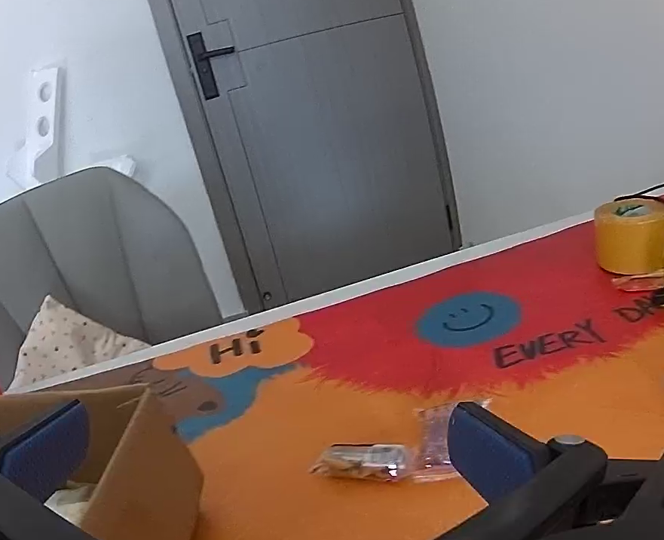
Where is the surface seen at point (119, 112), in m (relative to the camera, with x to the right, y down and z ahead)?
(-0.712, -0.539, 1.765)

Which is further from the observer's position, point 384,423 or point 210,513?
point 384,423

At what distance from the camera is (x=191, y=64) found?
176.6 centimetres

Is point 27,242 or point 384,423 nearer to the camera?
point 384,423

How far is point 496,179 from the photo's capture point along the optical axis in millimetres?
1691

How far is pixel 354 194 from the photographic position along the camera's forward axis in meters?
2.04

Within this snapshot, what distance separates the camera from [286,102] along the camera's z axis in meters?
1.88

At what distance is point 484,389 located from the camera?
0.39m

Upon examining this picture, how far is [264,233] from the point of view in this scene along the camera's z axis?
79.46 inches

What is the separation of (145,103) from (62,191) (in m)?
0.94

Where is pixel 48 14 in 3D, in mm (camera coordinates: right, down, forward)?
(-939, -877, 1594)

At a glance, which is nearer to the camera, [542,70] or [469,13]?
[542,70]

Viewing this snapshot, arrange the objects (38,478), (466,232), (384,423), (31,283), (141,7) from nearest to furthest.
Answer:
1. (38,478)
2. (384,423)
3. (31,283)
4. (141,7)
5. (466,232)

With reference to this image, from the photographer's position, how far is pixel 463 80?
1672 mm

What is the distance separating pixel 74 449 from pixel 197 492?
212 millimetres

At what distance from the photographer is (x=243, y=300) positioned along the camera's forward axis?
2.08 m

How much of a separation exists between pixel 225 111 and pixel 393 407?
163.2 cm

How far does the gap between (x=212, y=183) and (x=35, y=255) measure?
1.06 metres

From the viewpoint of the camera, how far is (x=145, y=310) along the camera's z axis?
0.98 metres

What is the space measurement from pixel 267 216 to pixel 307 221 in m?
0.15

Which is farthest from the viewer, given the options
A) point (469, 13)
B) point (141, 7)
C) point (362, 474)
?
point (141, 7)

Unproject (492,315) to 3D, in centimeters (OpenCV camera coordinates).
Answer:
(14.2, 4.0, 48.1)

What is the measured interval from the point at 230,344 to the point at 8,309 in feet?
1.73
